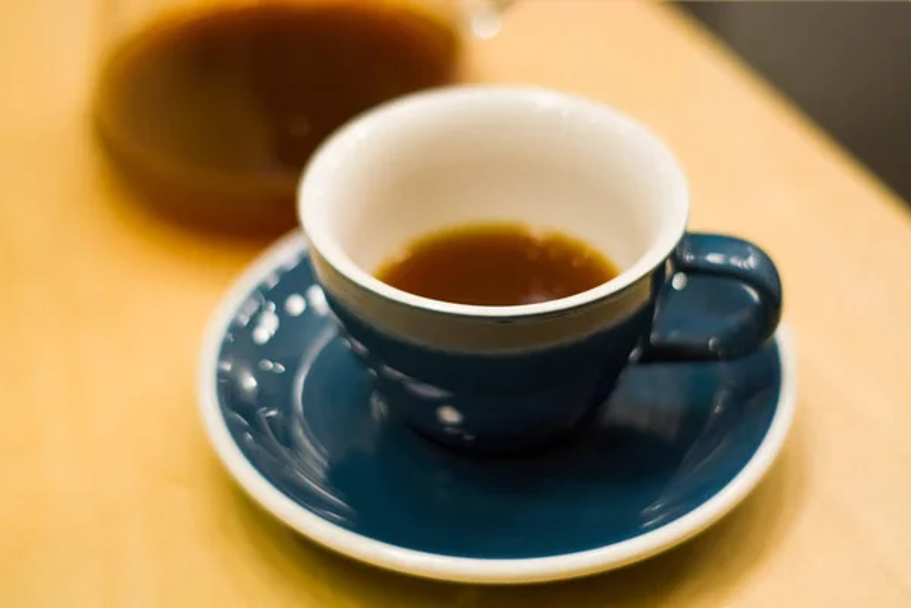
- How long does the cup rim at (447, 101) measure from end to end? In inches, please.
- approximately 3.6 inches
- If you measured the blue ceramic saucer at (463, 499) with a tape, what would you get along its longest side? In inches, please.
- approximately 4.9 inches
